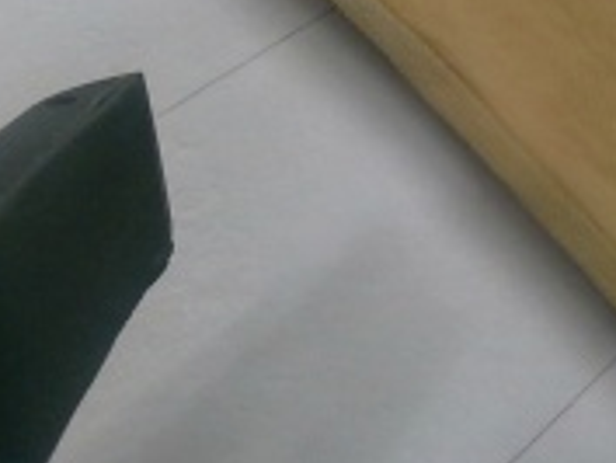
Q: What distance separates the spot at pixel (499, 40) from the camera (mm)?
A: 159 mm
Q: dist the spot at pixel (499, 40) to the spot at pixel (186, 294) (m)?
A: 0.084 m
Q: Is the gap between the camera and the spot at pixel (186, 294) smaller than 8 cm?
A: Nope
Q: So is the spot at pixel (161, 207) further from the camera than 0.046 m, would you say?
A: Yep
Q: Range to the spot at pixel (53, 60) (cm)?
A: 16.2 cm
